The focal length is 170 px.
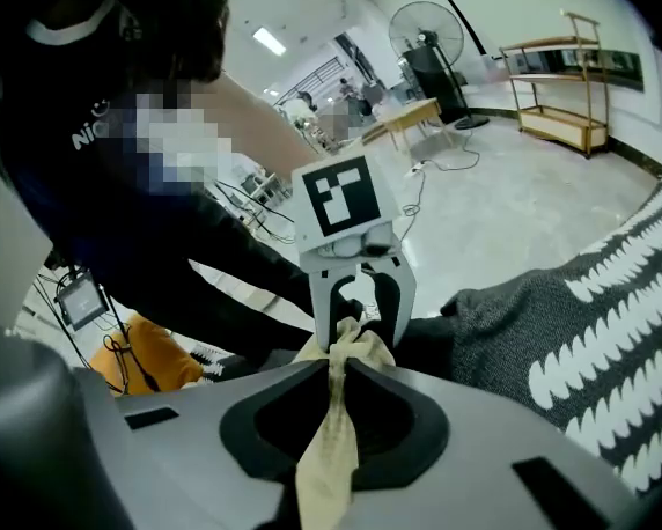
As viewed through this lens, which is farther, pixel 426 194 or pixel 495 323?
pixel 426 194

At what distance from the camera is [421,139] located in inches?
61.88

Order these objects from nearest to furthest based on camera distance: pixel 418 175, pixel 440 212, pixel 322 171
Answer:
pixel 322 171 → pixel 440 212 → pixel 418 175

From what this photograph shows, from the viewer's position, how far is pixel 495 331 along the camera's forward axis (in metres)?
0.128

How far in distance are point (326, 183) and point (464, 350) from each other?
0.667ft

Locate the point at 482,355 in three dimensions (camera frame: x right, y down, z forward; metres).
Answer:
(0.148, 0.088, 0.125)

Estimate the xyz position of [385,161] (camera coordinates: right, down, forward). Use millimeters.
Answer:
(595, -1152, 1738)

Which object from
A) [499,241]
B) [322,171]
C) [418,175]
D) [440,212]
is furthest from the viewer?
[418,175]

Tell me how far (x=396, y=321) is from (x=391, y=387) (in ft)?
0.380

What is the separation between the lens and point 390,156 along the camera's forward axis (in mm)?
1742

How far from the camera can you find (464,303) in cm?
16.8

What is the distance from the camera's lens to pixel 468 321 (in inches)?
5.95

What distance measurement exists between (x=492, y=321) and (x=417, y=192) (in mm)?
1165

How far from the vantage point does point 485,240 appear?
596 millimetres

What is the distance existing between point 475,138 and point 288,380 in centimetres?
191.0

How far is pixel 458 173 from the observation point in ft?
3.040

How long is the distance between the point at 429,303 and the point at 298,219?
0.659 metres

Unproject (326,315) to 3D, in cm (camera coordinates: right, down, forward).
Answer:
(-0.4, 5.1, 17.3)

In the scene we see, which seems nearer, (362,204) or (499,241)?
(362,204)

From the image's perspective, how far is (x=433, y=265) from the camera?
0.701 meters

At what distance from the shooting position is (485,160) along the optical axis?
828 mm

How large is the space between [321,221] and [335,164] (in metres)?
0.044

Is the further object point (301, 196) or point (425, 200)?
point (425, 200)
